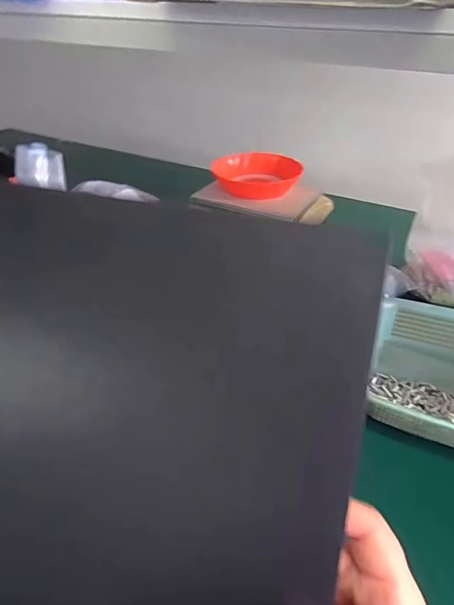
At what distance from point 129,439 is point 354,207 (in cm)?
80.6

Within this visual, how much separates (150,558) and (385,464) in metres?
0.39

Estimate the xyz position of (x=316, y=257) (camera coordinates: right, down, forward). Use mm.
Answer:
(258, -130, 1201)

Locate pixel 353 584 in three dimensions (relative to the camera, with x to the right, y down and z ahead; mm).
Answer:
(65, 145, 218)

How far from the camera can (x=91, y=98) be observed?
171.6 centimetres

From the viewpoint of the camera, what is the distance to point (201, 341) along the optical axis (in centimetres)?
76.5

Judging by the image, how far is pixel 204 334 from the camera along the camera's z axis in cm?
76.9

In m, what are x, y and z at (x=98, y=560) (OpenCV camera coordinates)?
(-0.186, 0.376, 0.631)

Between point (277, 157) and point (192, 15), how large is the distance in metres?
0.57

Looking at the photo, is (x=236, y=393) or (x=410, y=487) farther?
(x=236, y=393)

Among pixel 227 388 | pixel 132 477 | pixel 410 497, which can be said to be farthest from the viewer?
pixel 227 388

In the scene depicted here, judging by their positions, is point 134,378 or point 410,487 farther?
point 134,378

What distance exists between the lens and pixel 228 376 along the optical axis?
2.527 feet

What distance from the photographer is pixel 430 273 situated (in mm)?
801

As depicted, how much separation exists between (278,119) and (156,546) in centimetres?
127.0

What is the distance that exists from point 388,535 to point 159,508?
552 millimetres

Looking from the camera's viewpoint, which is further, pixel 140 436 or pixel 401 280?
pixel 401 280

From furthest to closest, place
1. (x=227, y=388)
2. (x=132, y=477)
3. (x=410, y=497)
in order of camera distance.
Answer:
(x=227, y=388) → (x=132, y=477) → (x=410, y=497)

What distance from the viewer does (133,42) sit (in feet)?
3.18

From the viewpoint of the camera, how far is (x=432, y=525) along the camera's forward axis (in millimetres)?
466

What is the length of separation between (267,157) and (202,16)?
1.878ft

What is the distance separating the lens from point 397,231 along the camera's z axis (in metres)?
1.07

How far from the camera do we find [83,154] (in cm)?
165.1
